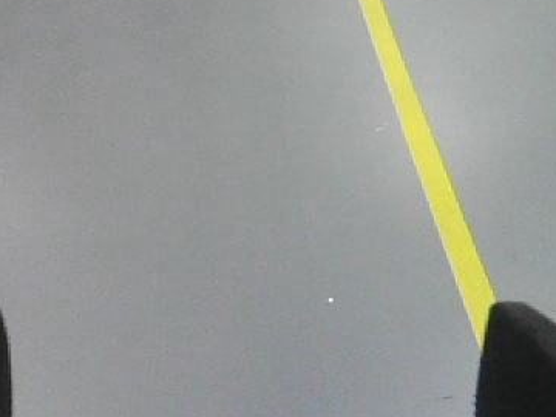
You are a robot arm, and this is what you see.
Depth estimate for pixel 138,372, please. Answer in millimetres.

1228 millimetres

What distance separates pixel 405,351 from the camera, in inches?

48.9 inches

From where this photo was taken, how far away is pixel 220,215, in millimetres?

1447 millimetres

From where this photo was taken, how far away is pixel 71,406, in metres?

1.194 metres

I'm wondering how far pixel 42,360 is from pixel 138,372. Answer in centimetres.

16.2 centimetres

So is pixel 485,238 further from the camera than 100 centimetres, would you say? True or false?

true

